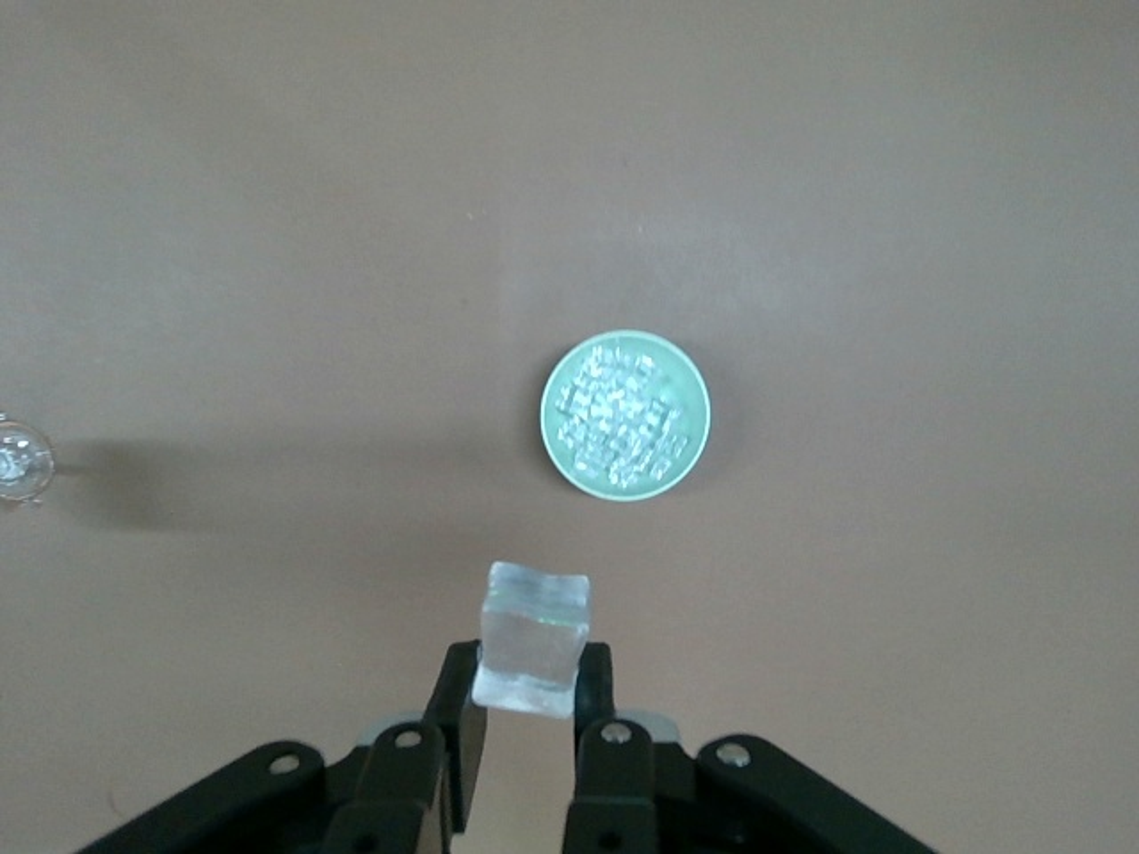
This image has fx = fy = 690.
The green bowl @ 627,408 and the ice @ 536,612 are 43 cm apart.
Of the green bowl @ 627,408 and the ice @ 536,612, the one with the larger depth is the green bowl.
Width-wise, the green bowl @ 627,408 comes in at 14 cm.
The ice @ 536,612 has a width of 2 cm.
